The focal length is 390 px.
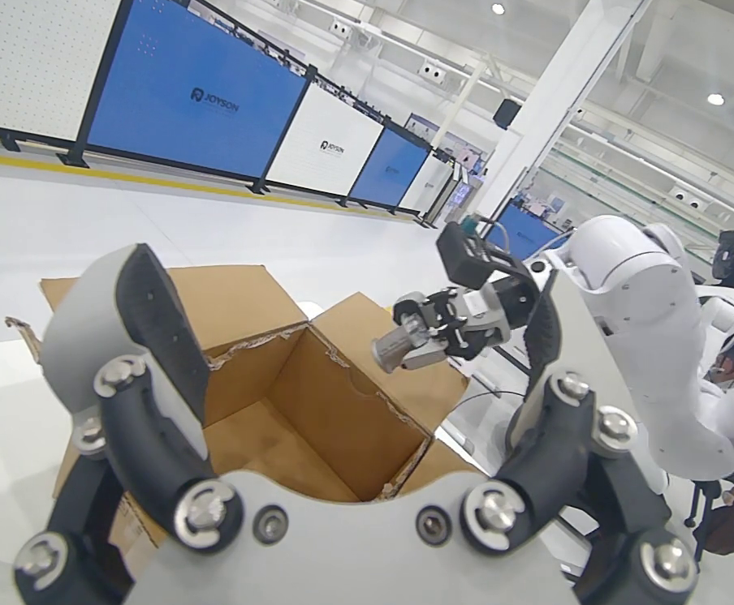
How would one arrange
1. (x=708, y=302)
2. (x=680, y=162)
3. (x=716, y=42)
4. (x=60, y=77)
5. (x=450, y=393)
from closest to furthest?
(x=450, y=393)
(x=708, y=302)
(x=60, y=77)
(x=716, y=42)
(x=680, y=162)

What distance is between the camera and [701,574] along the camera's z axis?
2.02 m

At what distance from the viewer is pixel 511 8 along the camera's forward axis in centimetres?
696.6

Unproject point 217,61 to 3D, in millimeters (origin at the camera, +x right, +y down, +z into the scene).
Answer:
(-1001, -1605, 2347)

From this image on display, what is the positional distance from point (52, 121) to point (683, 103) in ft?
30.77

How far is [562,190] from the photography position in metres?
8.82

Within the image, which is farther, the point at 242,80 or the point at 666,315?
the point at 242,80

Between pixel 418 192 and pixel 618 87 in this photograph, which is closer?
pixel 418 192

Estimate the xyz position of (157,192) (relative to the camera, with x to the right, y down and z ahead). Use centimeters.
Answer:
(-135.7, -70.7, 238.2)

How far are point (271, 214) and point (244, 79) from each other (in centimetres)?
104.2

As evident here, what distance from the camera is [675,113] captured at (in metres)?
7.06

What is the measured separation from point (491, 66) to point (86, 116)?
773.3 centimetres

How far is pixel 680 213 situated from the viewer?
774.6 cm

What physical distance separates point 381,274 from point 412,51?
21.675 feet

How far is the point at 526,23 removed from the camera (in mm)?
6957

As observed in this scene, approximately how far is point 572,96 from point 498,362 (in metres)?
5.25

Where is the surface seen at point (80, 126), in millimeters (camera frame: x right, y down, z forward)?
(-1655, -1005, 2019)

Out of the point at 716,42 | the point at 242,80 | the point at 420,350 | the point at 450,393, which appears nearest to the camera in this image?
the point at 420,350

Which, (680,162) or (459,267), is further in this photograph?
(680,162)

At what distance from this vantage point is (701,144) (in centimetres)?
698.8

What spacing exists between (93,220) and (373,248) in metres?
2.49

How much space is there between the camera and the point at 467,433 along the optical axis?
1994 millimetres

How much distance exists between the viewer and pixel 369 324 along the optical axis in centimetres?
61.3
